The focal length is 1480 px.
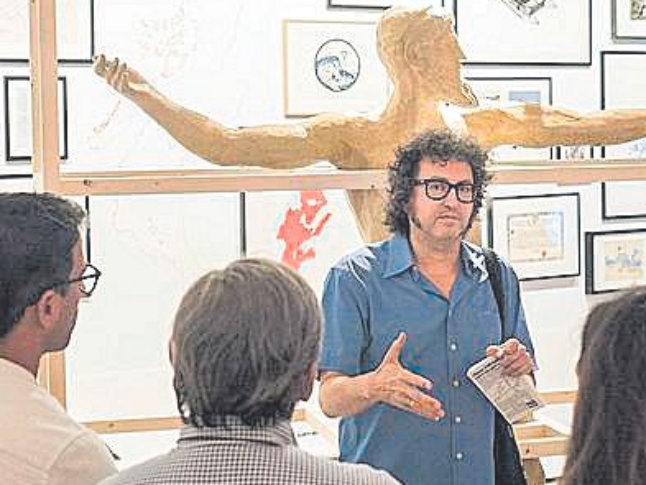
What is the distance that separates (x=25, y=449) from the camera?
6.59 feet

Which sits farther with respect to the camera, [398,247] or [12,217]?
[398,247]

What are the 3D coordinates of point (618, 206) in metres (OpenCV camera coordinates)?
(1.31, -0.16, 6.56)

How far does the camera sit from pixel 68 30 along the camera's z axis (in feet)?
17.4

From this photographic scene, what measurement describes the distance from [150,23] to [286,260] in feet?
3.44

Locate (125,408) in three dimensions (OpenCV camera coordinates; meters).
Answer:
(-0.71, 0.60, 5.36)

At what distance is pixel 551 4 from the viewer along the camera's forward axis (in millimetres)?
6316

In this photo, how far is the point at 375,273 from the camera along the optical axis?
125 inches

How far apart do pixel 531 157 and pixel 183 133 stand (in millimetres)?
3129

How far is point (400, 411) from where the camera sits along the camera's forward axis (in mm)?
3119

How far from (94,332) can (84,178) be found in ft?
6.49

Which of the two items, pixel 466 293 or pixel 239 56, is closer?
pixel 466 293

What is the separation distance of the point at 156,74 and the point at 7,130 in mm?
593

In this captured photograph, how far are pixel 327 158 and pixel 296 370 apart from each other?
202 cm

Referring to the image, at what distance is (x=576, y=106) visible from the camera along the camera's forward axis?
6417 millimetres

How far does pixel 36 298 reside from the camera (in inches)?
85.5

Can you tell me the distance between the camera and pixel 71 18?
17.4 ft

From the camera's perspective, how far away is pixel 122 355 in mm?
5379

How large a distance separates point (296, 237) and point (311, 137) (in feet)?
6.43

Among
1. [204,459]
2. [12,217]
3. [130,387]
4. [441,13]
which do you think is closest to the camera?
[204,459]

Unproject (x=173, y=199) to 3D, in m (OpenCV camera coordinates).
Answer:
(-0.55, -0.16, 5.50)

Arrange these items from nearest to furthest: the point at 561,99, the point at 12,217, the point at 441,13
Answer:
the point at 12,217
the point at 441,13
the point at 561,99

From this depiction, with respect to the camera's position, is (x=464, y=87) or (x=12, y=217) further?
(x=464, y=87)
